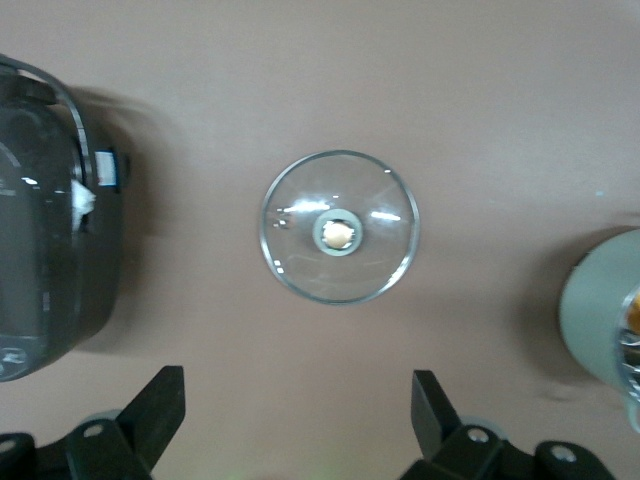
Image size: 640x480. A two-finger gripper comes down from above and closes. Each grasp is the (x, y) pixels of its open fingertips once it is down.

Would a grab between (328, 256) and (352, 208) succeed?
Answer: Yes

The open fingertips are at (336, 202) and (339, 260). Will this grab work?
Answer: Yes

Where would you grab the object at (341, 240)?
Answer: [[337, 205], [337, 258]]

